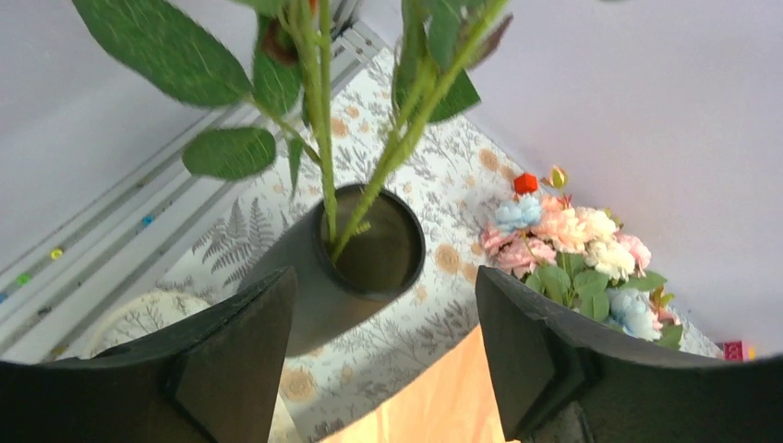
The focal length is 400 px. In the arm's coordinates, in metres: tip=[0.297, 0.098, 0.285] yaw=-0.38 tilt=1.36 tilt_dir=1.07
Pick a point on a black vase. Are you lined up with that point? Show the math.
Black vase: at (349, 288)
Spot straight below the gripper: (250, 360)
Gap right in the picture ≈ 0.010 m
Gap up in the picture ≈ 0.014 m
Picture right, in the arm's axes = (cos(yaw), sin(yaw)) = (cos(-0.38), sin(-0.38)) = (0.929, -0.371)
Picture up, in the arm's axes = (-sin(yaw), cos(yaw)) = (0.371, 0.929)
Move = gap right · picture right + gap up · picture up = 0.010 · (0.929, -0.371) + 0.014 · (0.371, 0.929) = (0.014, 0.009) m
Goal = tip + move = (0.297, 0.098) + (0.014, 0.009) = (0.311, 0.107) m
Length of the move = √(0.014² + 0.009²) = 0.017 m
Lined up (within 0.02 m)? 0.017 < 0.02, so yes
